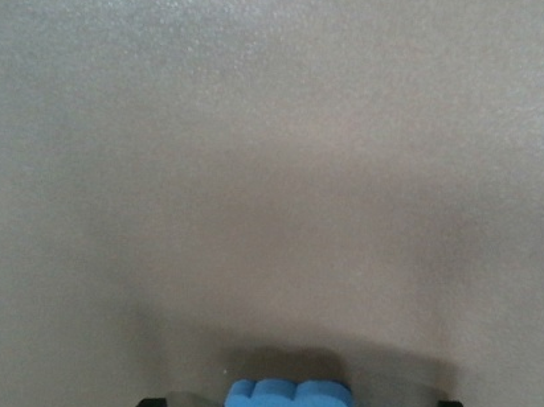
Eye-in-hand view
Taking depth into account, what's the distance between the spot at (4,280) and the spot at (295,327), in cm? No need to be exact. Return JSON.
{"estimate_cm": 9}
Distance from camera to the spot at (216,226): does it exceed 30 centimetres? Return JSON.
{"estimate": false}
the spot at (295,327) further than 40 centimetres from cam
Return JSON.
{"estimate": false}
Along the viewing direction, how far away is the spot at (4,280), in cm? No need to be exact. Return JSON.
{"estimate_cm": 16}
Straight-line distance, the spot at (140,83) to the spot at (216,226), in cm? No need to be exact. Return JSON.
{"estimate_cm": 4}
